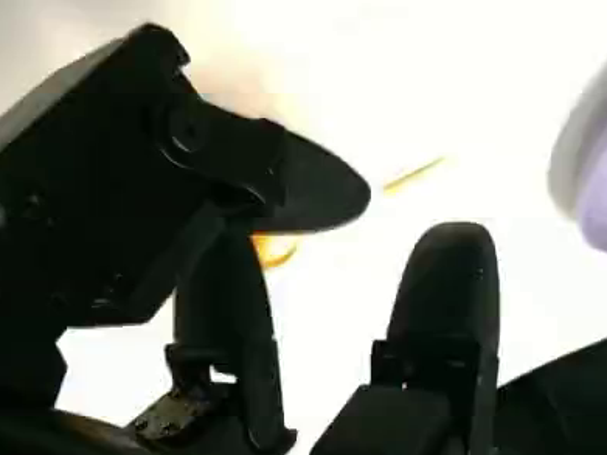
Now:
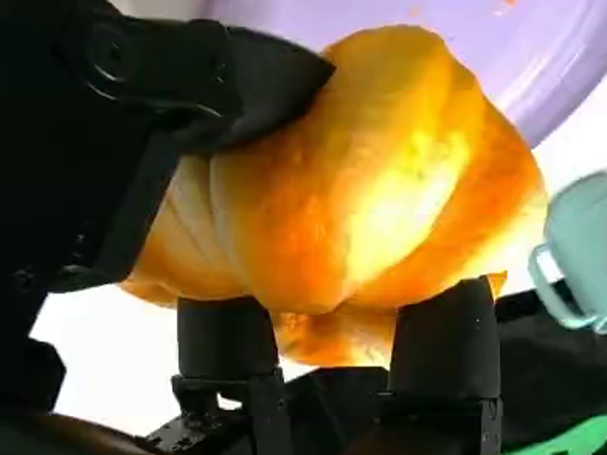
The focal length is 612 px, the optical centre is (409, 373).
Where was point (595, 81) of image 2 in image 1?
out of view
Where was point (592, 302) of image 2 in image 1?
out of view
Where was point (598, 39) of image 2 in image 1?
out of view
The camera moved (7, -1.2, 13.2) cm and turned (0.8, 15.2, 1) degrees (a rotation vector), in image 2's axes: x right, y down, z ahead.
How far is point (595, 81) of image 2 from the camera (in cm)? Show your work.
Match in image 1: out of view, so can't triangulate
Depth by eye ≈ 27.8 cm
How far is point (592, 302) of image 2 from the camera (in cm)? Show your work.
Match in image 1: out of view, so can't triangulate
Depth by eye ≈ 41.8 cm
